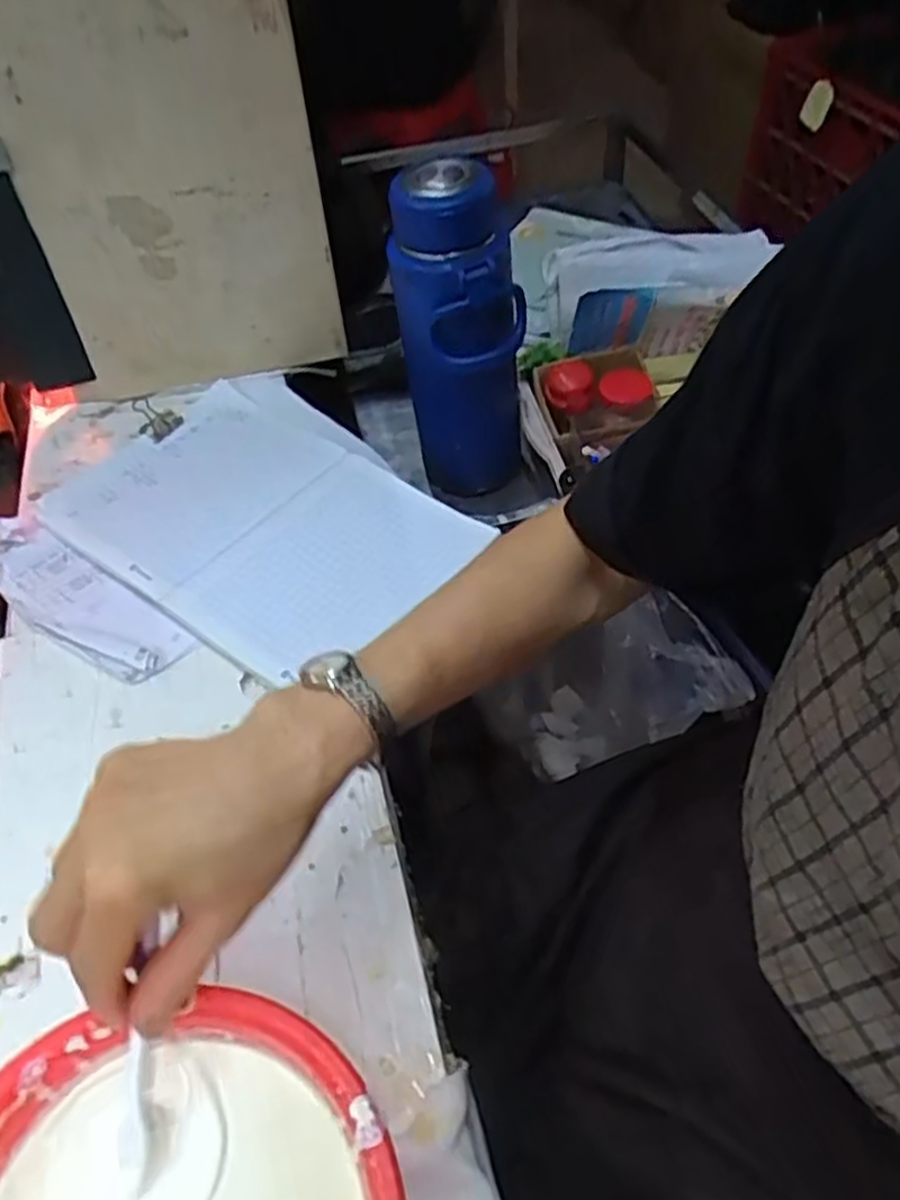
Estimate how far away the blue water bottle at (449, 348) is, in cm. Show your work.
Opposite edges: (436, 159), (492, 493)
Physical span ≈ 29.3 cm
Apparent span = √((492 - 436)² + (493 - 159)²) = 339 px
Focal length ≈ 820 px
Distance from the camera = focal length · physical span / apparent span = 820 · 29.3 / 339 = 70.9 cm
